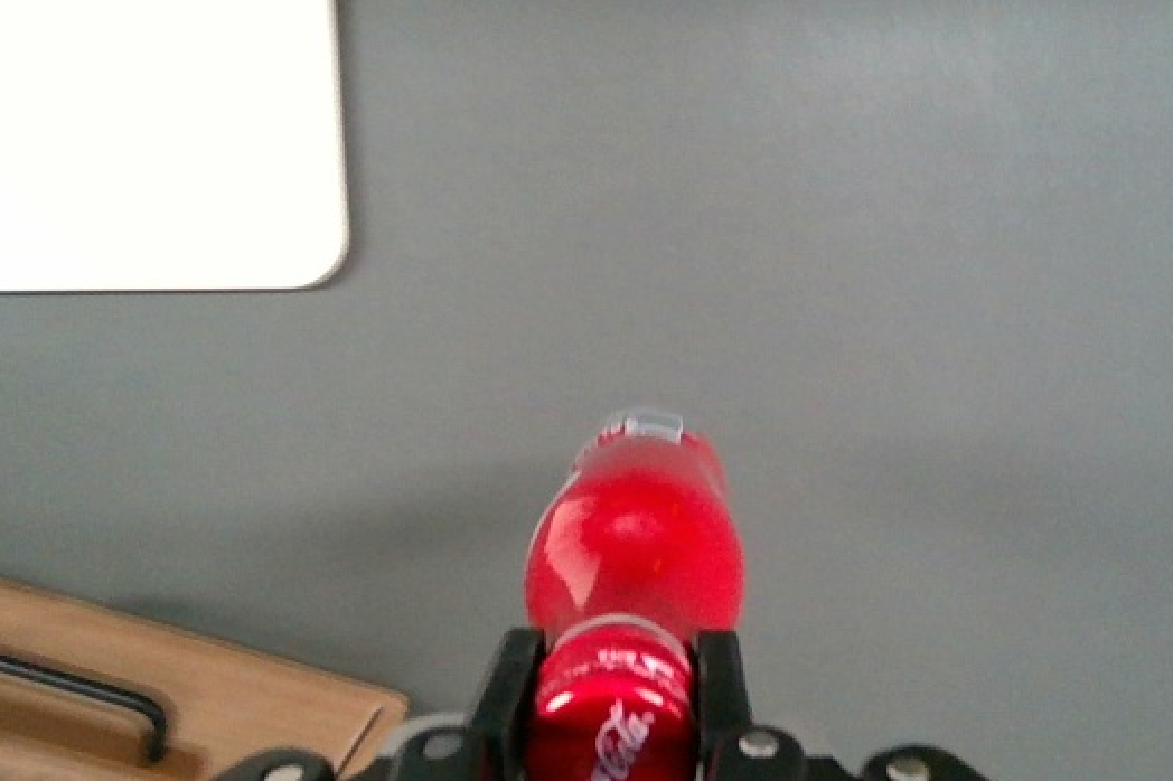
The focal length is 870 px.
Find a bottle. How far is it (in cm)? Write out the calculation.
Pixel: (636, 553)
Endpoints: (533, 623), (735, 623)
Apparent size = 735 - 533 = 202 px
Actual size ≈ 4.1 cm
Distance from the camera = focal length × actual size / apparent size = 870 × 4.1 / 202 = 17.7 cm
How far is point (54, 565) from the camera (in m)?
0.552
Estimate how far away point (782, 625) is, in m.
0.578
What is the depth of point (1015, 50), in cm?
52.5
